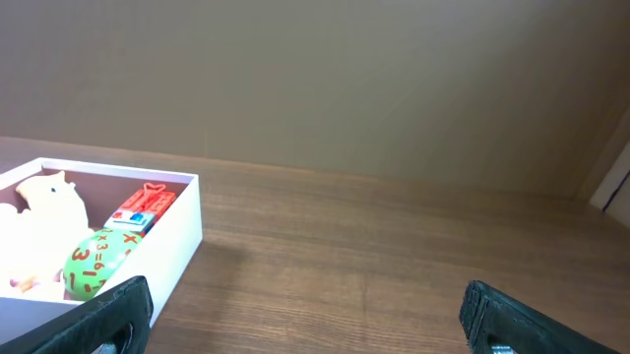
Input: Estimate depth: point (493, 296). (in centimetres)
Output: 8.0 cm.
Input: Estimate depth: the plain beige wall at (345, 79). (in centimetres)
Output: 56.3 cm.
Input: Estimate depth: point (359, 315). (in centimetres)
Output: 32.5 cm.
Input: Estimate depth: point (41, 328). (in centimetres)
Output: 6.3 cm.
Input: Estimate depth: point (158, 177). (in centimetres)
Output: 37.0 cm.
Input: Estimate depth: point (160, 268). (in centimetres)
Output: 29.4 cm.
